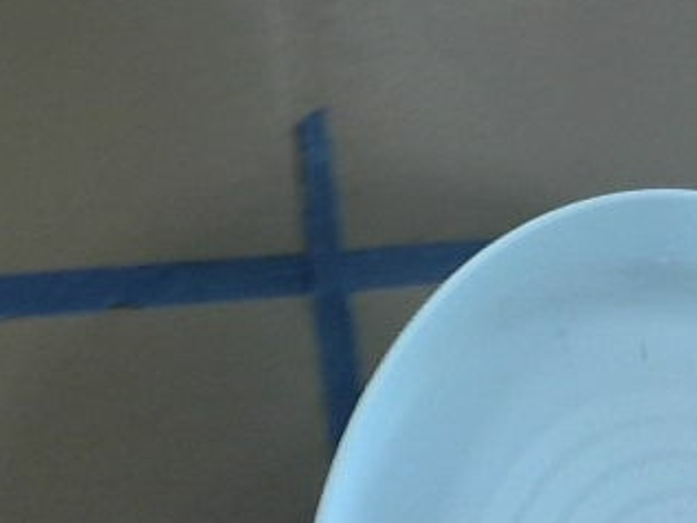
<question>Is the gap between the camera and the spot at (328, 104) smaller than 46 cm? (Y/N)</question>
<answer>Y.</answer>
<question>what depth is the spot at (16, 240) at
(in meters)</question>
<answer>0.222 m.</answer>
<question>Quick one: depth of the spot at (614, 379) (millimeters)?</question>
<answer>241 mm.</answer>
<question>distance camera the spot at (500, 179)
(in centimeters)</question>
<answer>26.7 cm.</answer>
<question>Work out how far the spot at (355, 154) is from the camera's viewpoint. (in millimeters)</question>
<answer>254 mm.</answer>
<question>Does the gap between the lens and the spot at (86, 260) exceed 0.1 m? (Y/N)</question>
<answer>Y.</answer>
